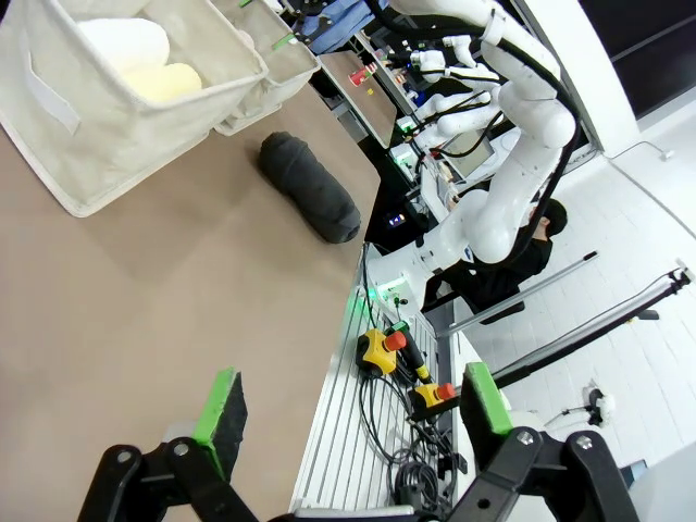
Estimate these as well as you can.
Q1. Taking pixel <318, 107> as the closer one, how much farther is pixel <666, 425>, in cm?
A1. From the camera, pixel <666, 425> is more distant than pixel <318, 107> by 43.6 cm.

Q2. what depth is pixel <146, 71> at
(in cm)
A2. From the lens, pixel <146, 71> is about 36.1 cm away.

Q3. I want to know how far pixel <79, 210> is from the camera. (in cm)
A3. From the look of it, pixel <79, 210> is 29.7 cm from the camera.

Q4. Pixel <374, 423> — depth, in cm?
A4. Along the camera's viewing axis, pixel <374, 423> is 76.4 cm out.

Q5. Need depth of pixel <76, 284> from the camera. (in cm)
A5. From the look of it, pixel <76, 284> is 27.4 cm from the camera.

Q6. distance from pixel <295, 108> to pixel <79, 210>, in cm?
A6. The real-world distance between pixel <295, 108> and pixel <79, 210> is approximately 65.2 cm.

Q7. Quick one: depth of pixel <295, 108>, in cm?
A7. The camera's distance to pixel <295, 108> comes out to 85.3 cm.

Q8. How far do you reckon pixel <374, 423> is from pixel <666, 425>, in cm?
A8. The 3D distance between pixel <374, 423> and pixel <666, 425> comes to 177.8 cm.

